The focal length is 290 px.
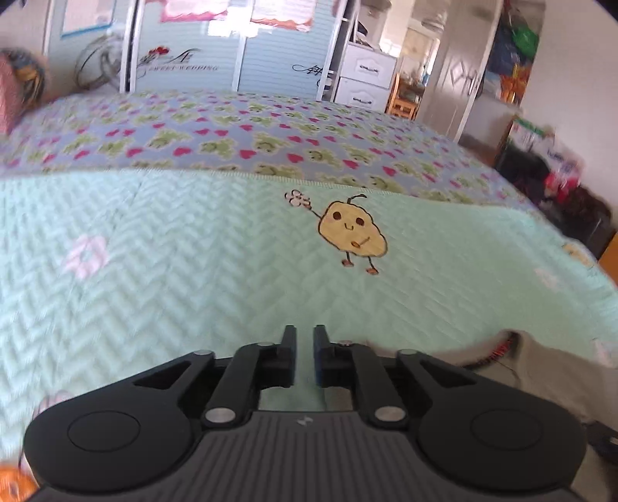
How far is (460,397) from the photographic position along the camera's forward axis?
6.2 centimetres

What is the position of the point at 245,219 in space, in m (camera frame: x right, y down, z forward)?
(-0.056, -0.040, 0.268)

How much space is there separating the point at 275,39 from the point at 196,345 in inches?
72.75

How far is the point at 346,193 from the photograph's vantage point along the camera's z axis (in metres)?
0.35

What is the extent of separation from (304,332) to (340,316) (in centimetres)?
3.2

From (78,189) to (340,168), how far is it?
367 mm

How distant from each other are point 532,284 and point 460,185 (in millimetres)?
287

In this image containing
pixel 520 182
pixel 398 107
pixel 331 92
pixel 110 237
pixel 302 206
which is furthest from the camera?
pixel 398 107

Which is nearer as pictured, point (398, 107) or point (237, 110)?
point (237, 110)

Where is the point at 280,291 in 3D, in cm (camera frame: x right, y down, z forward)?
(-1.7, 2.1, 21.0)

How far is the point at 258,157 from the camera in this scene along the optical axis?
404 mm

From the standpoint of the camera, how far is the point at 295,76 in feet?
5.10

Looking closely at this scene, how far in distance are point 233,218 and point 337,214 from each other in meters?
0.11

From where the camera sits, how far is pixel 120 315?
163 millimetres

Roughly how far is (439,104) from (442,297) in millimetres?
2574

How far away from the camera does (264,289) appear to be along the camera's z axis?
8.23 inches

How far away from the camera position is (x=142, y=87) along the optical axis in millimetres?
1345

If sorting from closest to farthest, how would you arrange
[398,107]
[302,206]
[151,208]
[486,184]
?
[151,208], [302,206], [486,184], [398,107]

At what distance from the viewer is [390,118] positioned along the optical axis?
2.969ft

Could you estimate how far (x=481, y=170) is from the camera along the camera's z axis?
674mm

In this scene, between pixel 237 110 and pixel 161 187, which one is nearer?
pixel 161 187

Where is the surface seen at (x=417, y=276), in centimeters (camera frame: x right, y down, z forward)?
(10.6, 1.3, 25.7)

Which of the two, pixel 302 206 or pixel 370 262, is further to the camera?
pixel 302 206
